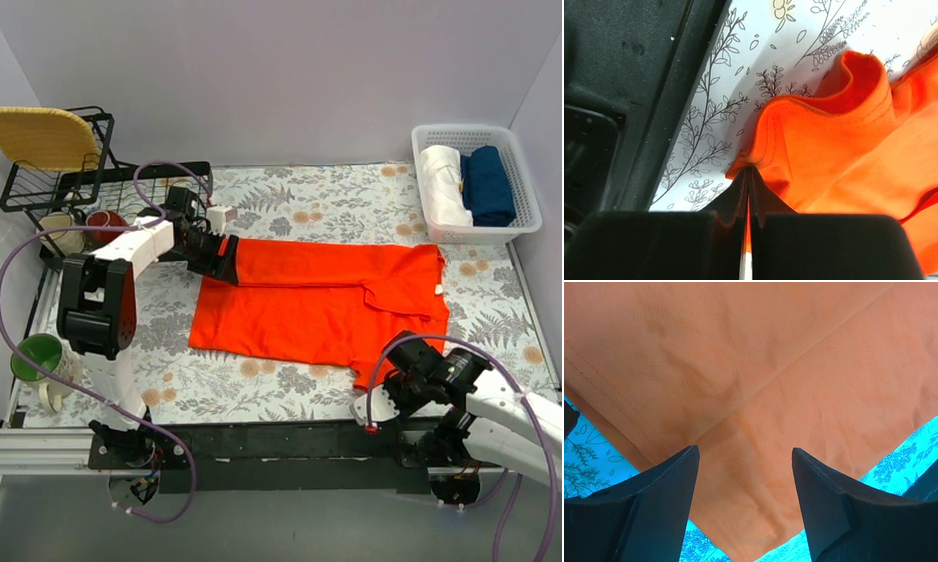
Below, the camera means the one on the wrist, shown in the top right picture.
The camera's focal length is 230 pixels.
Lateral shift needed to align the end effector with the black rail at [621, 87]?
6.1 cm left
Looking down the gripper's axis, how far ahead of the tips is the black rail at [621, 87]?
0.9 cm
